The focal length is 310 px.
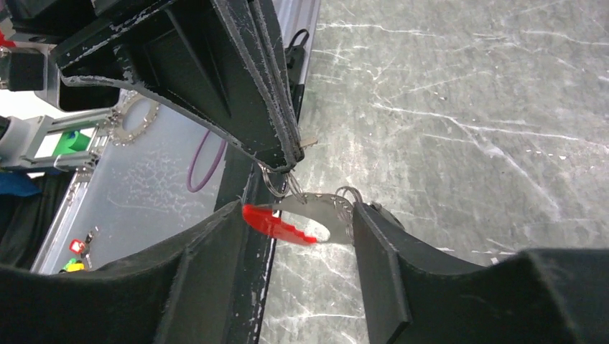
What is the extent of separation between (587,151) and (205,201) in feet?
1.612

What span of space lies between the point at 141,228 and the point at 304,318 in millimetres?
349

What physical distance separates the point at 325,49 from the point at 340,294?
39.3 cm

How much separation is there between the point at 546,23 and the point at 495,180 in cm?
21.8

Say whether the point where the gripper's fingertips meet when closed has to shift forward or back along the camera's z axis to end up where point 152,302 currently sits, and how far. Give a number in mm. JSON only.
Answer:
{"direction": "back", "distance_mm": 86}

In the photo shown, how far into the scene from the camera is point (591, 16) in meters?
0.361

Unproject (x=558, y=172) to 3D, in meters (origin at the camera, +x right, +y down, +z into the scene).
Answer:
(0.251, 0.002, 0.312)

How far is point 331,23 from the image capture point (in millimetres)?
552

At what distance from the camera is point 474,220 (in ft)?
1.075

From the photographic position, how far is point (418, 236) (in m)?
0.346

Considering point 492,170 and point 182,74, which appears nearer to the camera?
point 182,74

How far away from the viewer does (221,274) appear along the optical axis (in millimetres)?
112

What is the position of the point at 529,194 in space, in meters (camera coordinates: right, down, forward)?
(0.224, 0.025, 0.315)

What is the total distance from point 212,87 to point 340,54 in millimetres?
416

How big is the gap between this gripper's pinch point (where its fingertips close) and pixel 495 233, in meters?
0.259

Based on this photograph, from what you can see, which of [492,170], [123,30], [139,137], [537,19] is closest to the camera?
[123,30]

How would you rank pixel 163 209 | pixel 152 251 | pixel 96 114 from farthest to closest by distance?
pixel 96 114 → pixel 163 209 → pixel 152 251

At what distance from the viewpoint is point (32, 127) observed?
832 mm

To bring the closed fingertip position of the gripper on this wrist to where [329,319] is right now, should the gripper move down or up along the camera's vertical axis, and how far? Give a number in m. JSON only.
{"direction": "down", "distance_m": 0.149}

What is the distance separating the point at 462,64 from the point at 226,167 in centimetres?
37.7

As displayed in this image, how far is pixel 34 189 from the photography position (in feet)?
2.717

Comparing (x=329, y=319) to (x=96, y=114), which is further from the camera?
(x=96, y=114)

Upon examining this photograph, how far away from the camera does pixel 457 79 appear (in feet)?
1.317

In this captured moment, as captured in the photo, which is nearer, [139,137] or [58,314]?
[58,314]

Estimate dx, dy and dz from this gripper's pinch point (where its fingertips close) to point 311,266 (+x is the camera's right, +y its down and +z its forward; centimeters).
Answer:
(0.7, 10.0, 23.5)

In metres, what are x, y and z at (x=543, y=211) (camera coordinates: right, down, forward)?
(0.230, 0.040, 0.305)

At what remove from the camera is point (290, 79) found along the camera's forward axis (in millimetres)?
517
